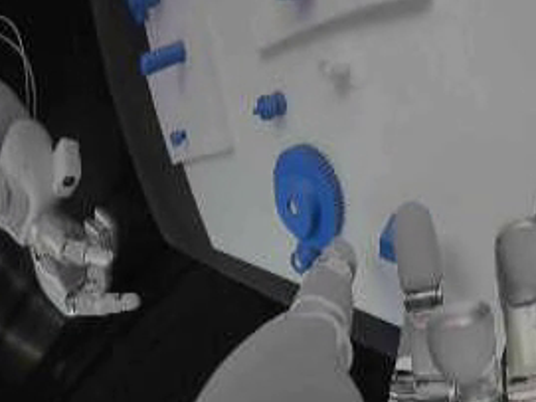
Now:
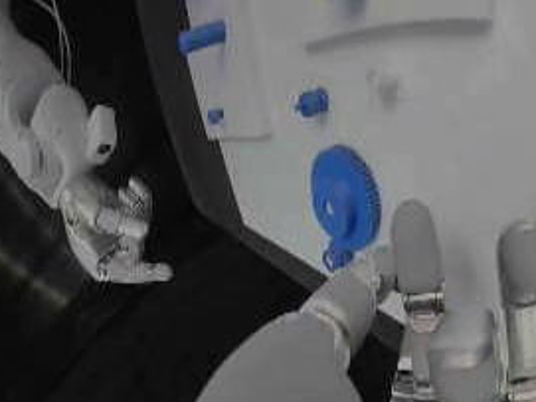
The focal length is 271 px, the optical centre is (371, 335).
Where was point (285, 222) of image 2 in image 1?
[252, 235]
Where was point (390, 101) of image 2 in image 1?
[344, 91]
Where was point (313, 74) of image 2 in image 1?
[270, 78]
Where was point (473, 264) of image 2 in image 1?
[438, 238]
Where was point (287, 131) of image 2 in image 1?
[248, 140]
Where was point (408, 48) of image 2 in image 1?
[357, 37]
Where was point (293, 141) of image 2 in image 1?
[255, 149]
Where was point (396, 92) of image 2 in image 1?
[349, 80]
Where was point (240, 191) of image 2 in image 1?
[206, 212]
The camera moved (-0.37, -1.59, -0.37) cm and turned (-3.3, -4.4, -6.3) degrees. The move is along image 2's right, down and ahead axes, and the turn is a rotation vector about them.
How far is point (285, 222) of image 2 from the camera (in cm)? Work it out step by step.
In image 1: (252, 235)
Lens distortion: too large to triangulate
Depth ≈ 26.6 cm
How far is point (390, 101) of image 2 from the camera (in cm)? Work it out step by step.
In image 1: (344, 91)
Lens distortion: too large to triangulate
Depth ≈ 12.5 cm
